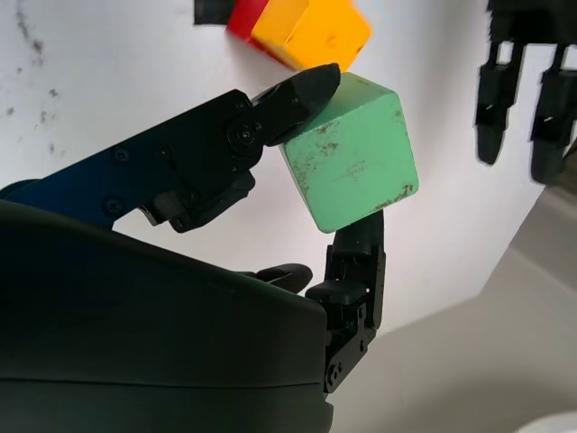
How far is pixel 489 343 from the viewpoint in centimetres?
85.4

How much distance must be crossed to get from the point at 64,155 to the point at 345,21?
0.23m

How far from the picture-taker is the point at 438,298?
79.4 centimetres

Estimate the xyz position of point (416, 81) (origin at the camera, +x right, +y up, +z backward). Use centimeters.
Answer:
(13.6, 15.3, -39.7)

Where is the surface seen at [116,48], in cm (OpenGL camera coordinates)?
(-12.8, 12.1, -25.1)

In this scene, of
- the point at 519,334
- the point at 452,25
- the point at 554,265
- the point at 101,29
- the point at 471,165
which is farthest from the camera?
the point at 554,265

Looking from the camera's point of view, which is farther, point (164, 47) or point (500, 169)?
point (500, 169)

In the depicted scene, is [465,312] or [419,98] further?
[465,312]

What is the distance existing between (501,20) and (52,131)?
1.150 ft

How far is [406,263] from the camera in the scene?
0.63 metres

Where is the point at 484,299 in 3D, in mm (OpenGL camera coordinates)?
(506, -221, -944)

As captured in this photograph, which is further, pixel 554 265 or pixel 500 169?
pixel 554 265

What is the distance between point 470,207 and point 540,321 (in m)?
0.54

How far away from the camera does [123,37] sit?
0.25 m

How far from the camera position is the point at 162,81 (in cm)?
27.8

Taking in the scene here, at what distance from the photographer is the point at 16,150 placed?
26.0 centimetres

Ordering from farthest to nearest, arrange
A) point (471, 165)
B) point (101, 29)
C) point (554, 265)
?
point (554, 265) > point (471, 165) > point (101, 29)

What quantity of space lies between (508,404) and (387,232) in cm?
53.5

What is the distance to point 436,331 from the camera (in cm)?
84.9

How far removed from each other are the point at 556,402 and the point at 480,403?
0.19m

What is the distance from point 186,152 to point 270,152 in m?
0.29

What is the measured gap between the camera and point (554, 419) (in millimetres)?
673

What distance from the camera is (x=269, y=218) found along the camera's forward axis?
16.50 inches
